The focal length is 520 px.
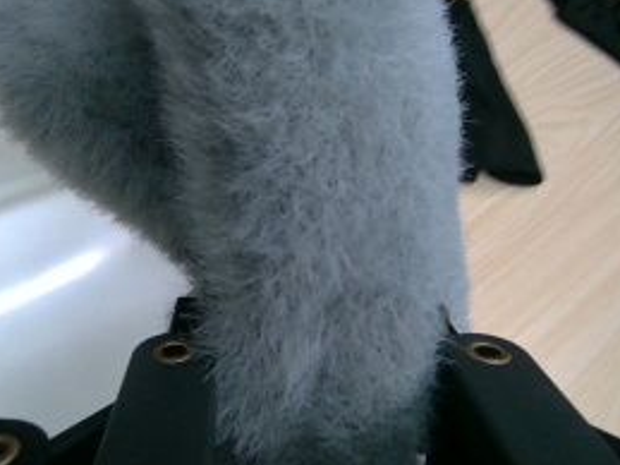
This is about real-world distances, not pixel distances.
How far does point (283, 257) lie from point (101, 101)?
0.04m

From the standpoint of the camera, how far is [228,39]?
2.74 inches

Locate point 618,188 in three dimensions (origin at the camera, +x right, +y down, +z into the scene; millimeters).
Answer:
(253, -36, 457)

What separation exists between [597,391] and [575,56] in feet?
1.05

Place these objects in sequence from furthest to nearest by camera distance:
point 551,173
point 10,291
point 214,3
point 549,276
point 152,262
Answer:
point 551,173 > point 549,276 > point 152,262 > point 10,291 > point 214,3

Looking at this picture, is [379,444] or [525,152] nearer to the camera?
[379,444]

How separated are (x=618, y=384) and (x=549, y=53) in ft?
0.97

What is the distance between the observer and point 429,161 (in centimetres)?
8.1

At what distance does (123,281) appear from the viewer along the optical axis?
0.826 ft

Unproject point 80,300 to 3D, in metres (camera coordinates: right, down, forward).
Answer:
(-0.111, 0.033, 0.240)

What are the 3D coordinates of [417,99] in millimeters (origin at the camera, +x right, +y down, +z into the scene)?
(16, -20, 79)

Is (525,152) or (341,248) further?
(525,152)

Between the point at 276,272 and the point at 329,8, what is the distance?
1.45 inches

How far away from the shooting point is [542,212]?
40.4 cm

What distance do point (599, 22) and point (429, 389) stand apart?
581 millimetres

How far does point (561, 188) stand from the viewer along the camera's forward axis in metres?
0.42

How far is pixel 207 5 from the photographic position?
6.9 centimetres

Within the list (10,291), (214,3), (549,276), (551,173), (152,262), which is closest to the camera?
(214,3)

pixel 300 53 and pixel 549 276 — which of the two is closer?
pixel 300 53

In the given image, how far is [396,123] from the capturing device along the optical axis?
7.7 centimetres

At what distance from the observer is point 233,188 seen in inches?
2.85

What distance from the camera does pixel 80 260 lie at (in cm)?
24.7

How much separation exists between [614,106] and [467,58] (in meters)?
0.18
